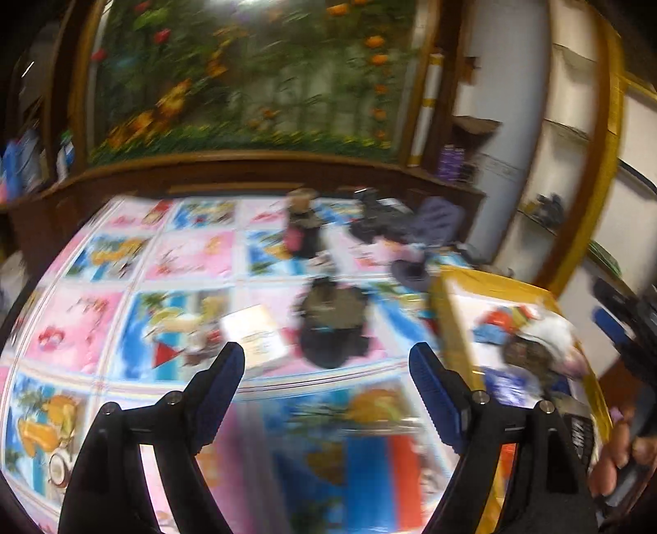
How much farther into the scene does the point at <370, 95> lie than the point at <405, 244> in cm? From the camera, the point at <370, 95> is more distant than the point at <405, 244> by 64.4 centimetres.
What's the depth to the point at <149, 172> in cm? The range from the camera to the point at <149, 172> is 89.0 centimetres.
Not the pixel distance, the real one: how far is the point at <321, 412> from the point at <373, 238> in cm? A straight line from the point at <321, 412> to the point at <373, 238> would be 31.8 centimetres long.
